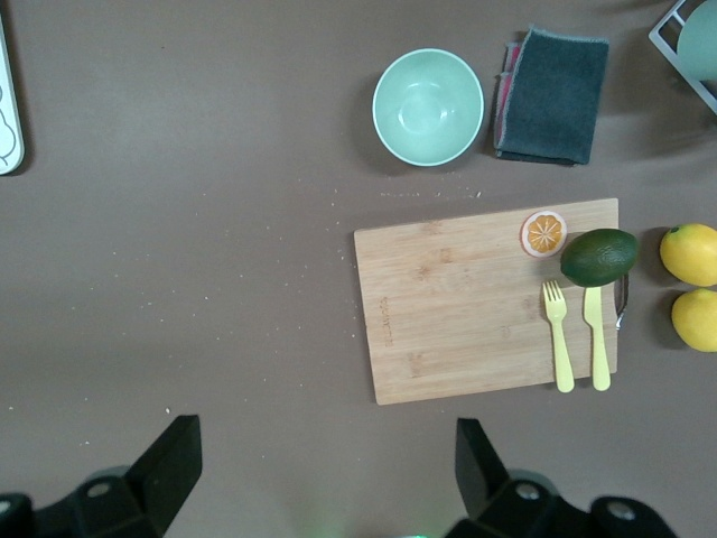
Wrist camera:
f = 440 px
the cutting board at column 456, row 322 left or right of hand	right
gripper advance to level with the cutting board (cm)	39.1
